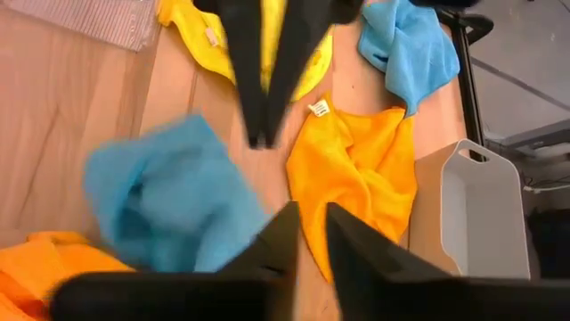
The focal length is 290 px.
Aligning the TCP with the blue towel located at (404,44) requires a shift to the right.
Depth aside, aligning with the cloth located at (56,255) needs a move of seventeen centimetres to the left and seven centimetres down.
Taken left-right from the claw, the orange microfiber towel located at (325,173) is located three centimetres to the right.
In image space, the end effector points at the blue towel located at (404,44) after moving up.
